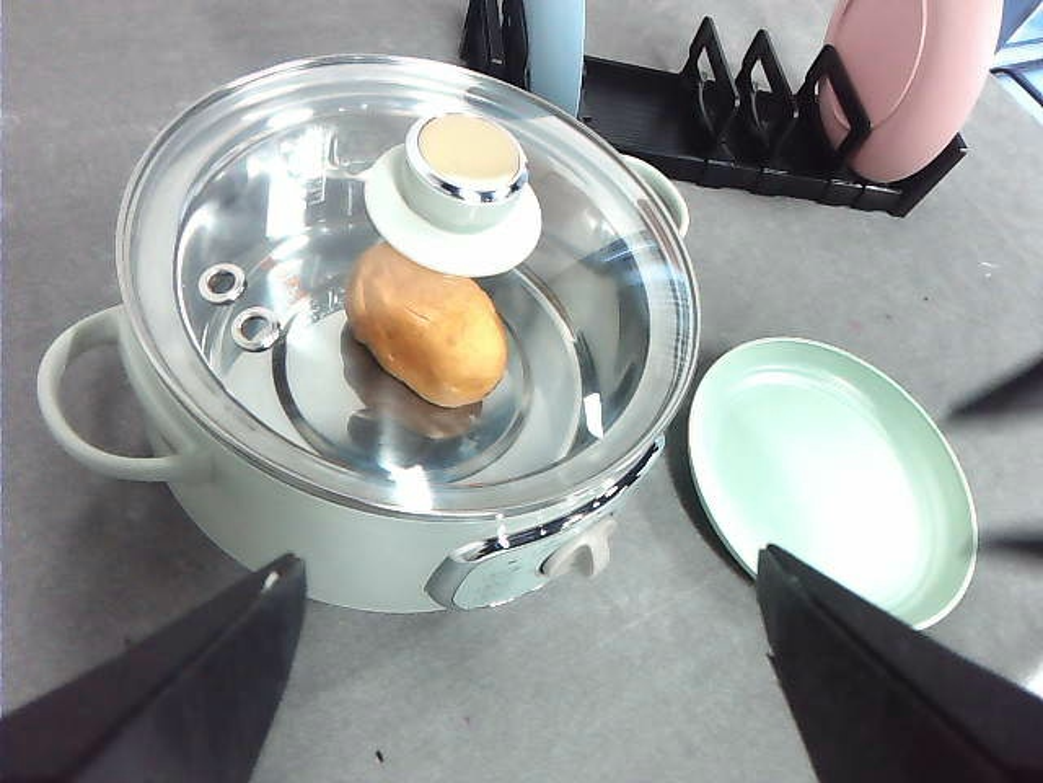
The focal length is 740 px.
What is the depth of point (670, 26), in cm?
73.4
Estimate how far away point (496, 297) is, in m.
0.437
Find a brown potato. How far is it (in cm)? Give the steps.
Location: (427, 327)
Edges: (346, 298), (506, 364)
Span in the image = sqrt((506 - 346)^2 + (364 - 298)^2) = 173 px
Actual span: about 8.4 cm
Depth = focal length * actual span / span in the image = 740 * 8.4 / 173 = 35.9 cm
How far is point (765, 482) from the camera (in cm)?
48.3
